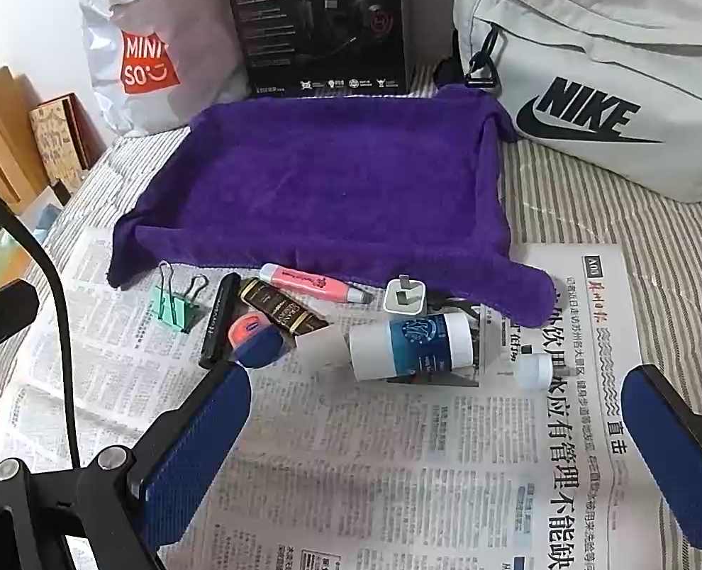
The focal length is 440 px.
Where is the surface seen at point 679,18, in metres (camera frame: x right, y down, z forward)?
(0.284, -0.238, 0.250)

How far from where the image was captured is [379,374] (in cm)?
26.9

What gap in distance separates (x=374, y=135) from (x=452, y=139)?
3.23 inches

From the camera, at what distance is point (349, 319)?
319 millimetres

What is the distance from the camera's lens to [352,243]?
0.312m

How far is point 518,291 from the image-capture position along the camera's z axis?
0.277 metres

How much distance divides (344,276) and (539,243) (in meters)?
0.157

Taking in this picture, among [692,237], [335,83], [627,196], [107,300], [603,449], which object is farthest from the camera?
[335,83]

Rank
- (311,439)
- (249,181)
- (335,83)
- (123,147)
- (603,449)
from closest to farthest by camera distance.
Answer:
(603,449)
(311,439)
(249,181)
(335,83)
(123,147)

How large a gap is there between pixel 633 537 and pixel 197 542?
0.864 feet

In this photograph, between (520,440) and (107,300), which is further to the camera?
(107,300)

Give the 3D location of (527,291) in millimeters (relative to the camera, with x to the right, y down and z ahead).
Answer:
(117, 5, 274)

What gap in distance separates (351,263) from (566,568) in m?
0.250

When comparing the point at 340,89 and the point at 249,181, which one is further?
the point at 340,89

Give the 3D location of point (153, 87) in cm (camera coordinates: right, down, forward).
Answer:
(-25.6, -23.0, 46.1)

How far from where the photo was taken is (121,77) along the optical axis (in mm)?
457

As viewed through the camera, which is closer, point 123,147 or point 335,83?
point 335,83

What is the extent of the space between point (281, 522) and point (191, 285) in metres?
0.214

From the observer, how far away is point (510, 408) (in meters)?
0.255

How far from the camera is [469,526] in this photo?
0.706 feet

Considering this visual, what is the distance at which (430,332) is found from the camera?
0.262 m

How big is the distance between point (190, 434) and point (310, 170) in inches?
14.43

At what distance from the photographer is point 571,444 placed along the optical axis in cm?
22.7
